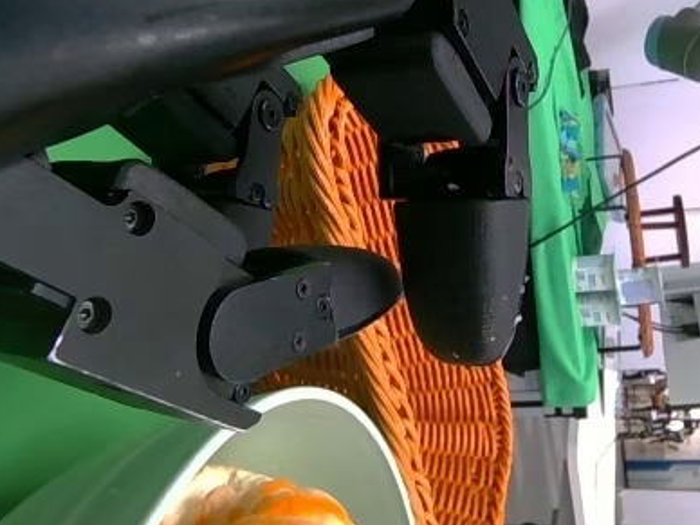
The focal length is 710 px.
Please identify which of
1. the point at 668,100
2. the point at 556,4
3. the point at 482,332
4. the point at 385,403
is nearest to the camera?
the point at 482,332

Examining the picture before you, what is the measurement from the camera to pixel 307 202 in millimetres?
260

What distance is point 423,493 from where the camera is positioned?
0.977ft

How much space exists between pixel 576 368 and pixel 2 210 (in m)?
0.973

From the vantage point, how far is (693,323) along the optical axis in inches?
53.89

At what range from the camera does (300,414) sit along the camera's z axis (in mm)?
212

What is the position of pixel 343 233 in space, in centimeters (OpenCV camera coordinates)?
(-0.2, -1.1, 25.4)

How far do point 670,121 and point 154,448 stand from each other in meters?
2.072

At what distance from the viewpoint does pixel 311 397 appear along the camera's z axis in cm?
20.4

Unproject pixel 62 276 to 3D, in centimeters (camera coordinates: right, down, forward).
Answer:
(-3.1, 0.1, 8.0)

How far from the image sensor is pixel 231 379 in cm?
10.3

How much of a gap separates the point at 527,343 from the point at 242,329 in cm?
91.2

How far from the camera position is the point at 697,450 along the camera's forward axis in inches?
182.27

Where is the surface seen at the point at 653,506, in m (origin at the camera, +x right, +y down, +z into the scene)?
(2.055, 1.651, 4.708)

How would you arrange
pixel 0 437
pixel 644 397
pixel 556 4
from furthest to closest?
pixel 644 397, pixel 556 4, pixel 0 437

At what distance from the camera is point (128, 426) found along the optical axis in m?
0.276

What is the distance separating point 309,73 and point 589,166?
89.2 cm

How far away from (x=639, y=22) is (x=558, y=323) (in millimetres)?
1217

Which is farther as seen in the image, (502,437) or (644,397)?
(644,397)

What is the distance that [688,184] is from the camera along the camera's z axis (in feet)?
6.289

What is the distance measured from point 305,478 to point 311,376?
2.37 inches

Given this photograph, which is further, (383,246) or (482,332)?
(383,246)

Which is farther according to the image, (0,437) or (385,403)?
(385,403)
